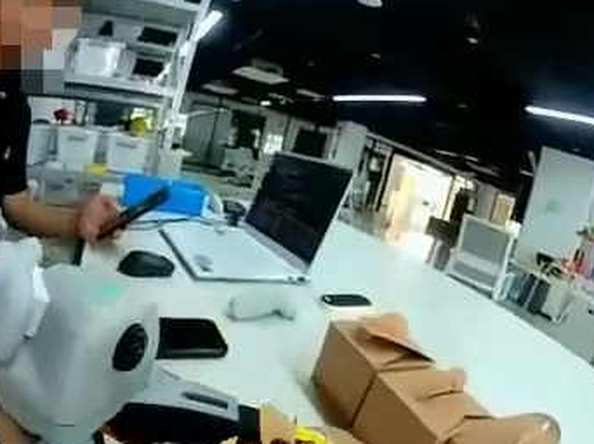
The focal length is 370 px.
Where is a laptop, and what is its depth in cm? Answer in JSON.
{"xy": [268, 248], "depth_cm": 89.8}
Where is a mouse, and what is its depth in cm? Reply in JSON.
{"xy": [138, 264], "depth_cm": 61.0}
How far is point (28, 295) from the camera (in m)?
0.115
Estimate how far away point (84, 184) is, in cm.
179.2
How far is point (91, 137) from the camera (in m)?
1.948
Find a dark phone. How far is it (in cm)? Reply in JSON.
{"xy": [343, 300], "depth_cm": 70.4}
